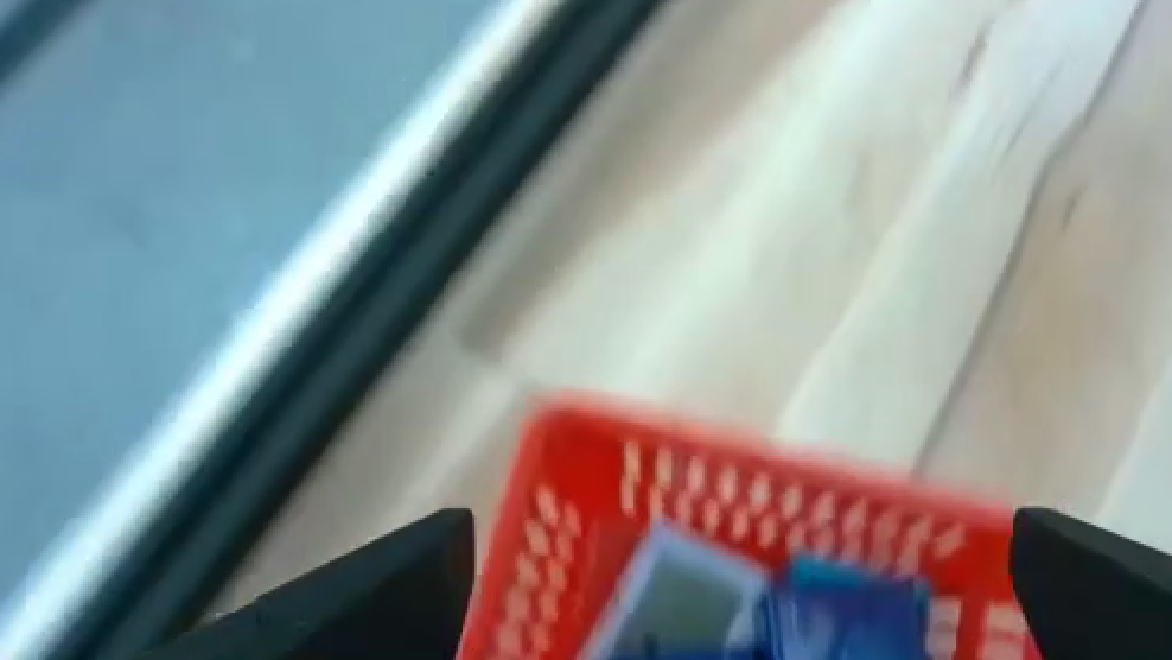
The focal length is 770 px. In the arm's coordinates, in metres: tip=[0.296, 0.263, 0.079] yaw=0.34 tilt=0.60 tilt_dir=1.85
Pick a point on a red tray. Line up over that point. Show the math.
Red tray: at (615, 468)
Spot straight below the gripper: (715, 556)
Error right in the picture ≈ -0.021 m
Error up in the picture ≈ 0.018 m
Picture right, in the arm's axes = (cos(yaw), sin(yaw)) = (cos(0.34), sin(0.34)) = (0.943, 0.333)
Picture up, in the arm's axes = (-sin(yaw), cos(yaw)) = (-0.333, 0.943)
Move = error right × picture right + error up × picture up = -0.021 × (0.943, 0.333) + 0.018 × (-0.333, 0.943) = (-0.026, 0.010) m
Goal = tip + move = (0.296, 0.263) + (-0.026, 0.010) = (0.270, 0.273) m
Length of the move = √((-0.026)² + 0.010²) = 0.028 m
Lined up before moving (within 0.02 m)? 0.028 ≥ 0.02, so no
